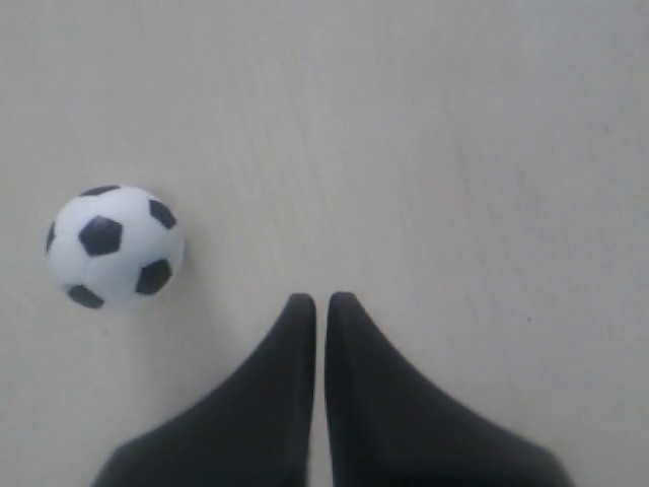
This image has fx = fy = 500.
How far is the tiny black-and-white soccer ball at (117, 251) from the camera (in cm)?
13.1
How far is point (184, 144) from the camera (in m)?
0.15
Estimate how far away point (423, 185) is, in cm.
13.8
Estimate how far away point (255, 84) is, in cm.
14.1
